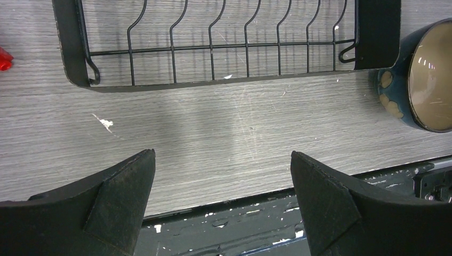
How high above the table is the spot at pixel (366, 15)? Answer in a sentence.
It's 3.3 cm up.
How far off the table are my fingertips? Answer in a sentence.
I'd estimate 9.8 cm.
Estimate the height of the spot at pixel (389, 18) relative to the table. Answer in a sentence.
It's 5.9 cm up.
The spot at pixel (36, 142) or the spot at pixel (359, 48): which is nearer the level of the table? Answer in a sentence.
It's the spot at pixel (36, 142).
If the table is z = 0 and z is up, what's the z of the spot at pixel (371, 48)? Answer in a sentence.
Its height is 4.0 cm.
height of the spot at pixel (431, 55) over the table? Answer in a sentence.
Its height is 4.5 cm.
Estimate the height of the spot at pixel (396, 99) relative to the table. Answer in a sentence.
It's 4.8 cm up.
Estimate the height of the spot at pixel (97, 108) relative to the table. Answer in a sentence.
Its height is 0.0 cm.
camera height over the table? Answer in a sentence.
The camera is at 23.9 cm.
